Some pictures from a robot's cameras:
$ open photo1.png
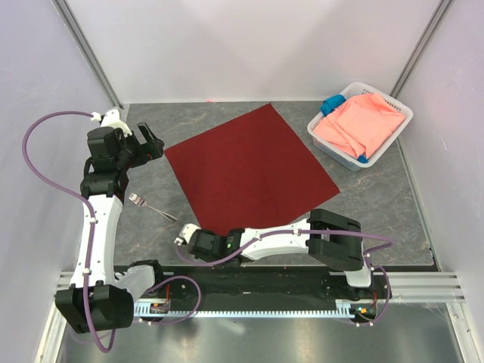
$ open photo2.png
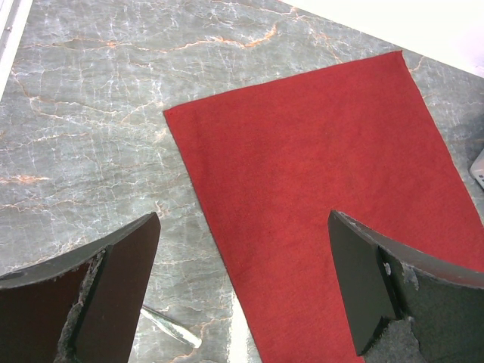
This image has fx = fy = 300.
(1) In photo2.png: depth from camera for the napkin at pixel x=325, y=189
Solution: Close to 18.3 inches.
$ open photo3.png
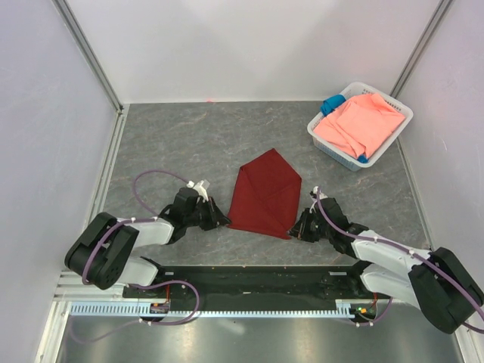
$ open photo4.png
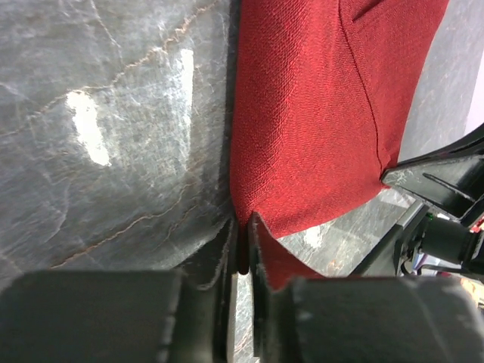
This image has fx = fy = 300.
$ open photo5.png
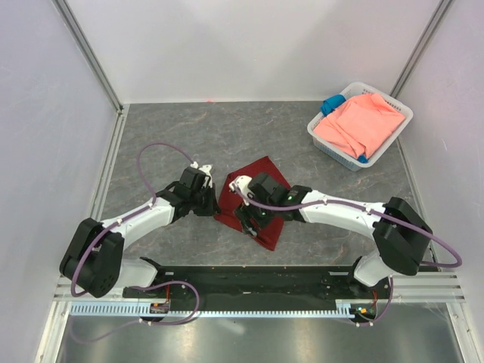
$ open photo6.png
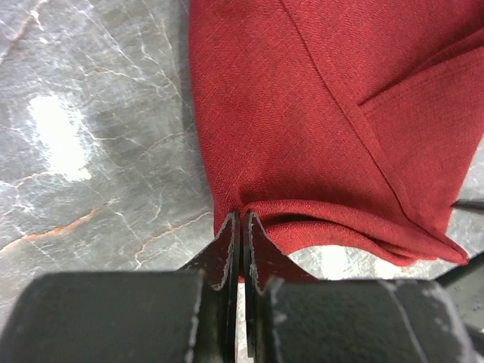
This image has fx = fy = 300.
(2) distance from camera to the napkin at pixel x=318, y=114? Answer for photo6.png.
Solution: I'd estimate 7.2 inches.
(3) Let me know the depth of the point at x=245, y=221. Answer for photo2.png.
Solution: About 16.4 inches from the camera.
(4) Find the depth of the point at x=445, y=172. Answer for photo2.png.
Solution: About 22.2 inches.
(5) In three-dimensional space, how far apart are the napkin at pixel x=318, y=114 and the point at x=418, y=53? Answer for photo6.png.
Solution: 3.4 inches
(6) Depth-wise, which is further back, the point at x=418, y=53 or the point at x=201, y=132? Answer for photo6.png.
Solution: That would be the point at x=418, y=53.
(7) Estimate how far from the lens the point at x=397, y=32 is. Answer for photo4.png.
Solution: The point at x=397, y=32 sits about 8.7 inches away.
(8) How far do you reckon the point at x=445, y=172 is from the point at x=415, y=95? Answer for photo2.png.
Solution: About 6.3 inches, straight-line.
